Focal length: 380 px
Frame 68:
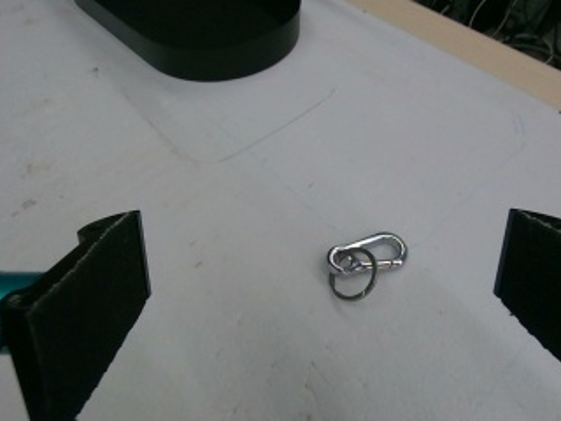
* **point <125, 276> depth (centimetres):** 8.4
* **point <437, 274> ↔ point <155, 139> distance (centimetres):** 21.3
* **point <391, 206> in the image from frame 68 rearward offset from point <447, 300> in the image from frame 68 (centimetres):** 3.7
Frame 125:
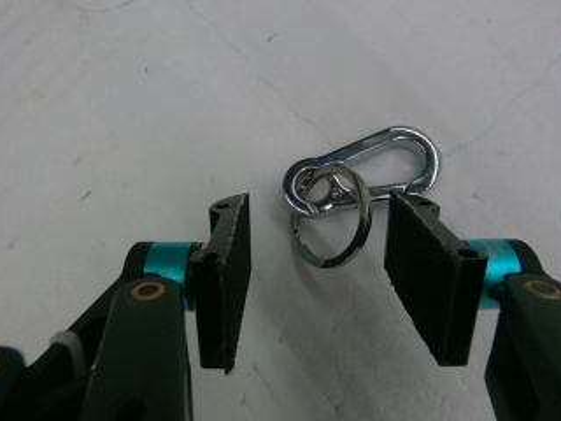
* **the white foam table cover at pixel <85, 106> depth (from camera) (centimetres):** 14.6
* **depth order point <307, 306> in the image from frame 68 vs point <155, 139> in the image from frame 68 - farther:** point <155, 139> in the image from frame 68
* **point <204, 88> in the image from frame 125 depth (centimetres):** 13.8
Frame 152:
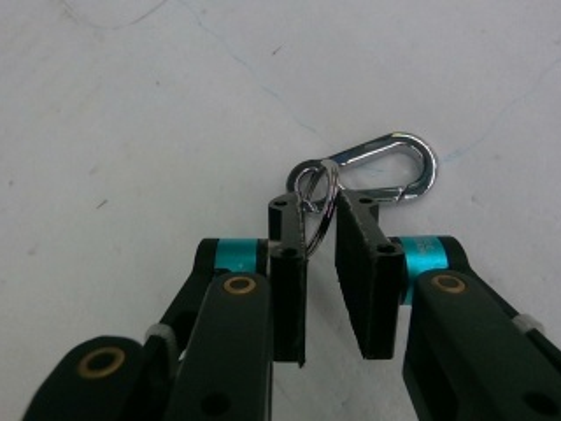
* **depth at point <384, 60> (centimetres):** 13.7
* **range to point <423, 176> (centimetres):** 12.3
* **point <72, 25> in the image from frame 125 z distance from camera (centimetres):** 15.6
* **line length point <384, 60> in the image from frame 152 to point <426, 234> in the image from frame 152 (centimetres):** 6.4
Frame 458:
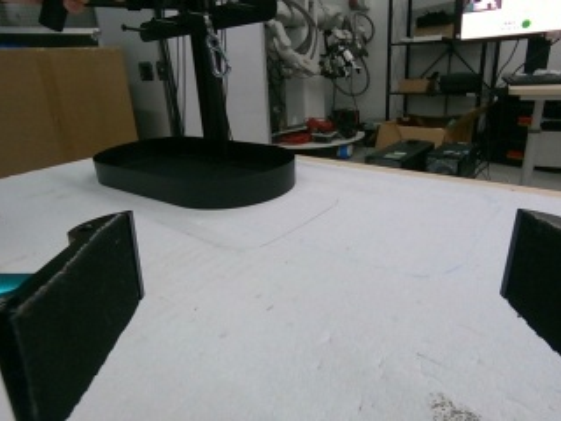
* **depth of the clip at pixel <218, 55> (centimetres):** 48.2
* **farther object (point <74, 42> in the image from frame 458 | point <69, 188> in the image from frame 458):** point <74, 42> in the image from frame 458
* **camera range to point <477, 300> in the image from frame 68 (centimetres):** 20.4
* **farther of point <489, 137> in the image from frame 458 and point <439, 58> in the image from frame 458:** point <439, 58> in the image from frame 458
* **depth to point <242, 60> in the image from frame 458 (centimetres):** 235.4
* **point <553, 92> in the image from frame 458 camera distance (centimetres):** 115.6
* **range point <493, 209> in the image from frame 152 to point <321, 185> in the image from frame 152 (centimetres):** 5.4
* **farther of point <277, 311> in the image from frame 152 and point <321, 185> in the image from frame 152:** point <321, 185> in the image from frame 152
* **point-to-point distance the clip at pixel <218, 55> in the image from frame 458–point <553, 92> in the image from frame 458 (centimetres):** 114.6
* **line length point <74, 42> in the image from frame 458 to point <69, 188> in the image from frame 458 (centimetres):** 194.2
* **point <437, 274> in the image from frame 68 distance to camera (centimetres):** 21.3
